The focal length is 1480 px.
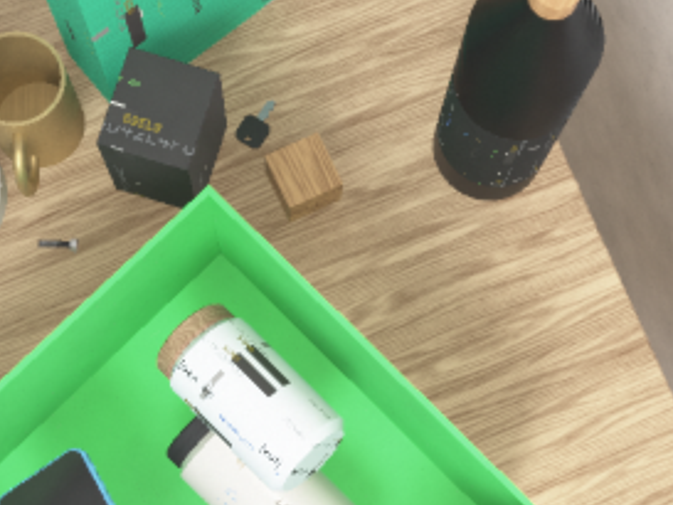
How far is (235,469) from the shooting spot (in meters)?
1.027

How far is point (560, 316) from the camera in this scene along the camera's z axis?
3.730 ft

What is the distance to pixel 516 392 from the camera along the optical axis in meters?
1.122

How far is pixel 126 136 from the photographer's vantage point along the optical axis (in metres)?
1.036

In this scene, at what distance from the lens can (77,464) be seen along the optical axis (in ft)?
3.251

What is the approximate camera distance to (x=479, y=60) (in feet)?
3.053

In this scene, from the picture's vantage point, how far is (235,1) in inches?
44.63

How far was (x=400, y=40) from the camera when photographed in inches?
46.65
